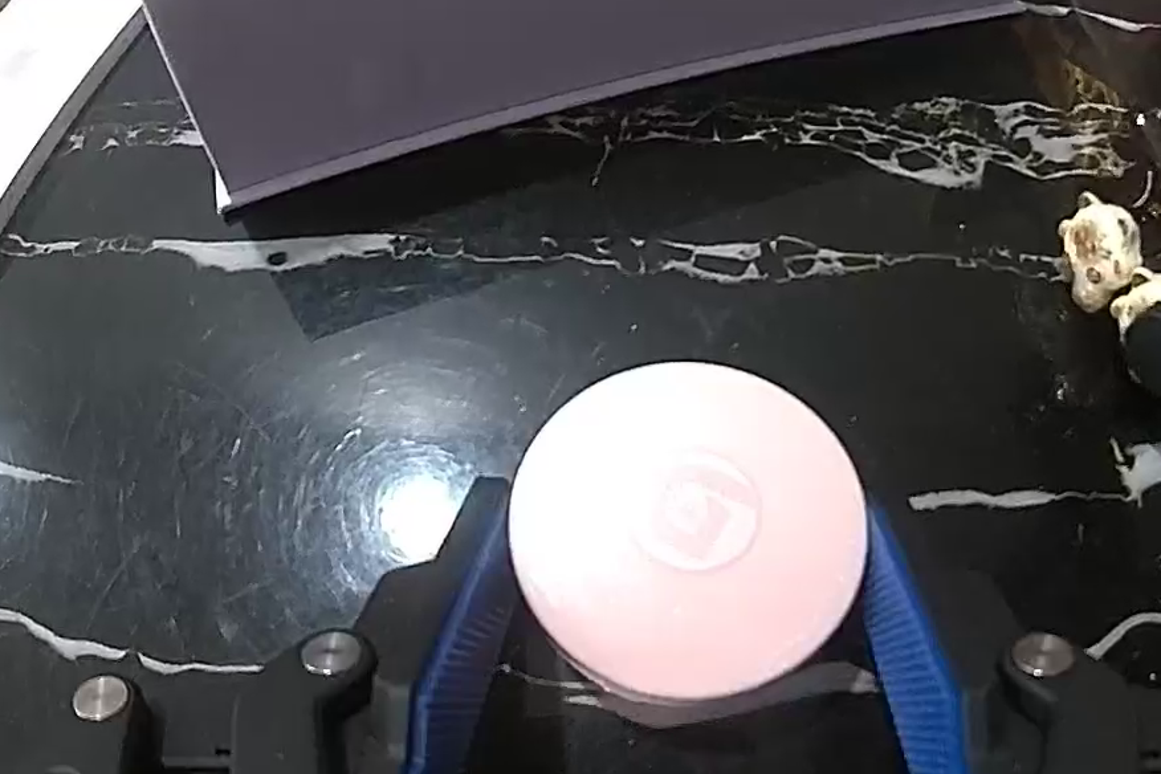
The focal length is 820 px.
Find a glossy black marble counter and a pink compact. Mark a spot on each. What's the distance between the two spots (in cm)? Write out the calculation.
Glossy black marble counter: at (187, 489), depth ≈ 12.3 cm
Pink compact: at (687, 542), depth ≈ 10.5 cm
Offset in the image plane ≈ 9.0 cm
Depth offset = 12.3 - 10.5 = 1.8 cm
Total distance = sqrt(offset in the image plane^2 + depth offset^2) = sqrt(9.0^2 + 1.8^2) = 9.2 cm
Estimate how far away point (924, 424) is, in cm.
14.3
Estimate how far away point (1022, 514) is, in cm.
13.4
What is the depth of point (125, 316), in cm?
14.1
